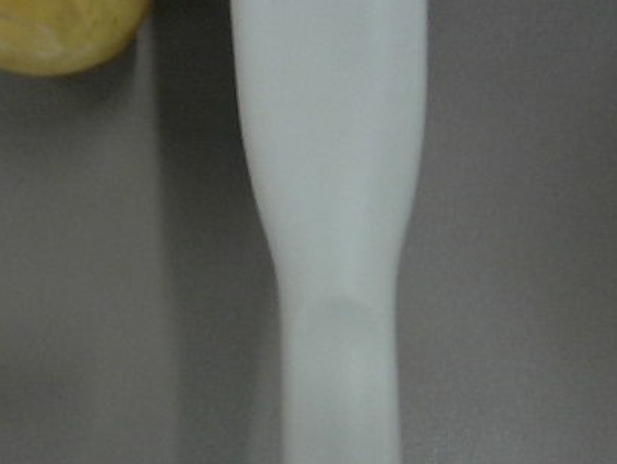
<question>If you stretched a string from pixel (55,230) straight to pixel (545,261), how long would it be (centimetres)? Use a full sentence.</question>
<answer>A string stretched from pixel (55,230) to pixel (545,261) would measure 16.0 cm.</answer>
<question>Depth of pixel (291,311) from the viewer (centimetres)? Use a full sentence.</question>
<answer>Pixel (291,311) has a depth from the camera of 12.6 cm.</answer>
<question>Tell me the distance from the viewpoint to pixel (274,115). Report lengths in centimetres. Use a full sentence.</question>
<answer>The camera is separated from pixel (274,115) by 12.2 cm.</answer>
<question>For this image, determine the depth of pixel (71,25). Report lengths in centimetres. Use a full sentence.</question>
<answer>The camera is separated from pixel (71,25) by 16.8 cm.</answer>
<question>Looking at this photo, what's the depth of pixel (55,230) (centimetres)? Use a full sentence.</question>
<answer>Pixel (55,230) is at a depth of 22.7 cm.</answer>
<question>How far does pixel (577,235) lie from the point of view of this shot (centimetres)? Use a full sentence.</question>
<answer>The range from the camera to pixel (577,235) is 23.3 cm.</answer>
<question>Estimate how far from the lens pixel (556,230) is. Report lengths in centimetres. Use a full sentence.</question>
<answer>Pixel (556,230) has a depth from the camera of 23.2 cm.</answer>
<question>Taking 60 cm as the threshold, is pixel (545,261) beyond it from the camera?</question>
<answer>no</answer>
